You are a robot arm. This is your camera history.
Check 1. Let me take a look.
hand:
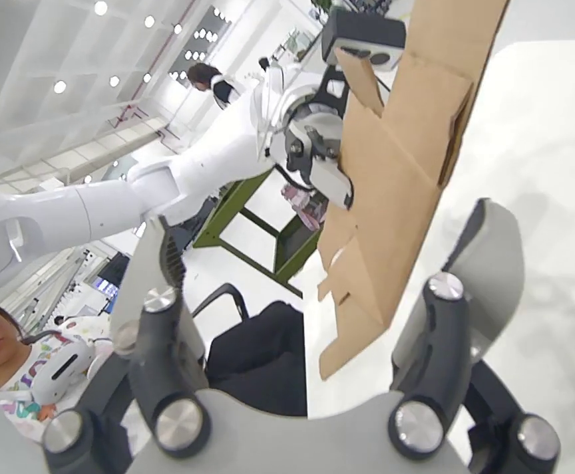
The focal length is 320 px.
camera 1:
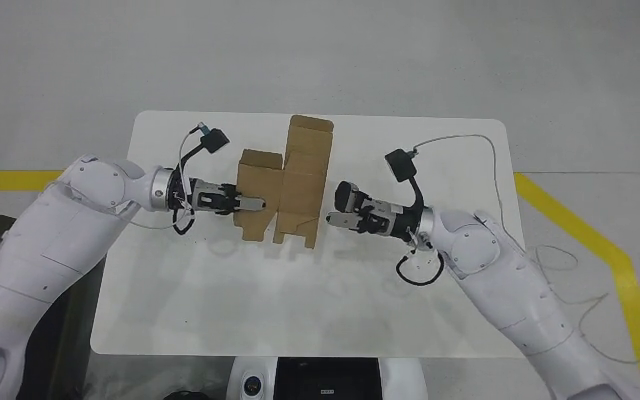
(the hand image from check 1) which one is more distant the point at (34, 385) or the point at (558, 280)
The point at (34, 385) is the farther one.
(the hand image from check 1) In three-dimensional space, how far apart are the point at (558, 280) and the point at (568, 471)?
They're about 141 mm apart.
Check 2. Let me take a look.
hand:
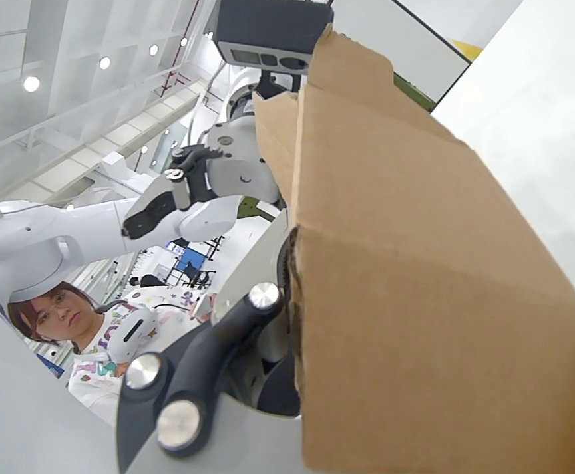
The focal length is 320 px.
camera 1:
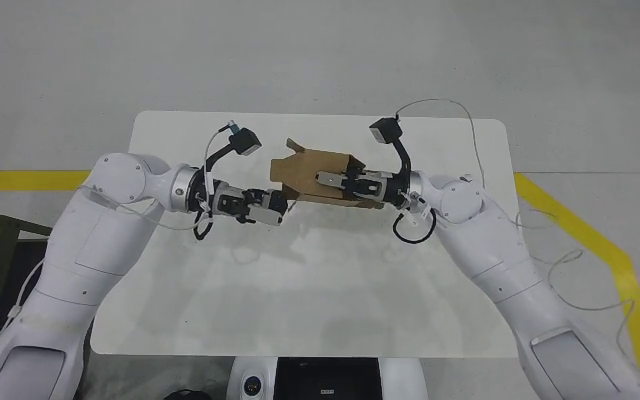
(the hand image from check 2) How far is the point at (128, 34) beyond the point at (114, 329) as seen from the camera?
Just about 4379 mm.
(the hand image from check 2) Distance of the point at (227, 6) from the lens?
Its depth is about 159 mm.
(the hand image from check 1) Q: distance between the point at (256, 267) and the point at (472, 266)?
My estimate is 1195 mm.
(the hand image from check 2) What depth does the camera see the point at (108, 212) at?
Looks like 515 mm.
